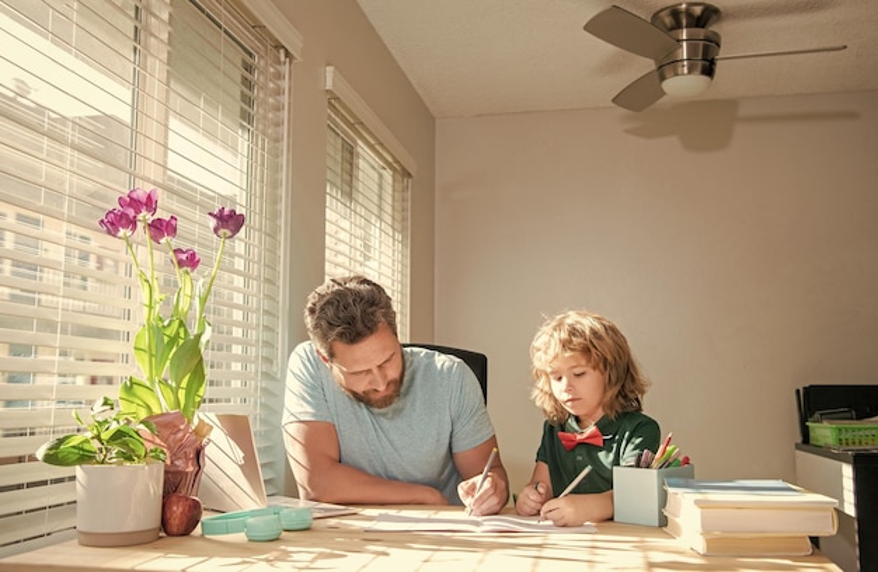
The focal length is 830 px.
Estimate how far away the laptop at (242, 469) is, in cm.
157.3
